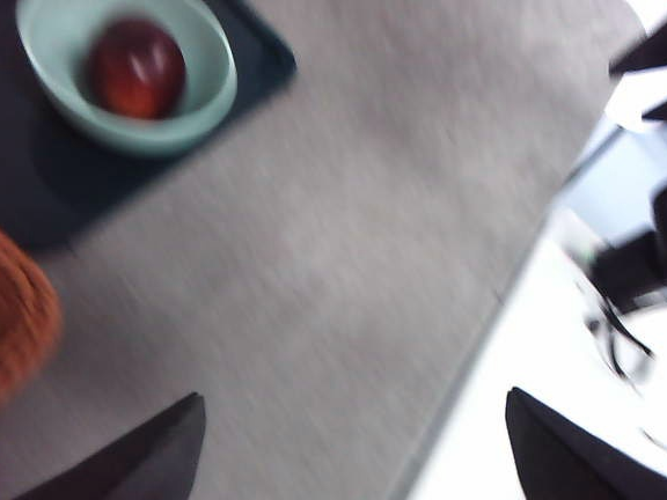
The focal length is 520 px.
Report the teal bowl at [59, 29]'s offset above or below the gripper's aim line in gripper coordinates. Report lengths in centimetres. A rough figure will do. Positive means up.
10
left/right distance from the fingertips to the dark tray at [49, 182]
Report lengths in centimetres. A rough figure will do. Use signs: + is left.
19
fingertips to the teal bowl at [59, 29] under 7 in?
no
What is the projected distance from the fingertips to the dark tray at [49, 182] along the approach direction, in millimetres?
225
